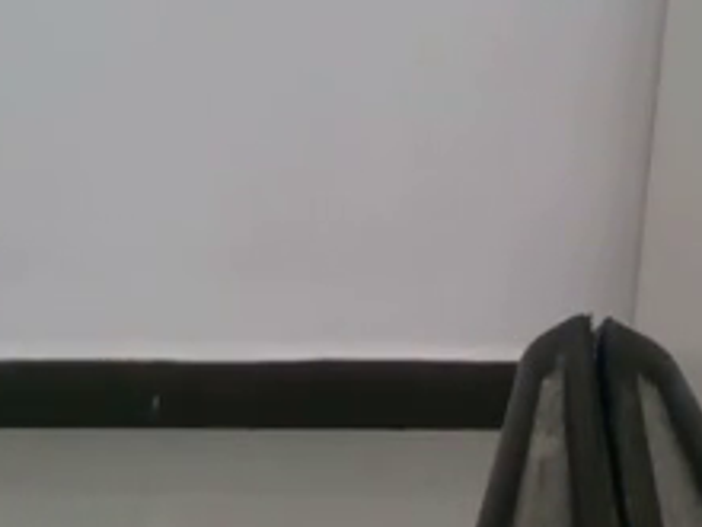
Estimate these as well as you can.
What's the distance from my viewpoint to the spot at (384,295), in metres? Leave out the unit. 0.643
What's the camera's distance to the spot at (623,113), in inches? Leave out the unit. 22.2
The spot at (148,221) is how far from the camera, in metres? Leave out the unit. 0.633
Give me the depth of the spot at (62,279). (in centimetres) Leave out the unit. 66.1
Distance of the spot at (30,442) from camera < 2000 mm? yes
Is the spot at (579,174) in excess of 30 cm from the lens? yes
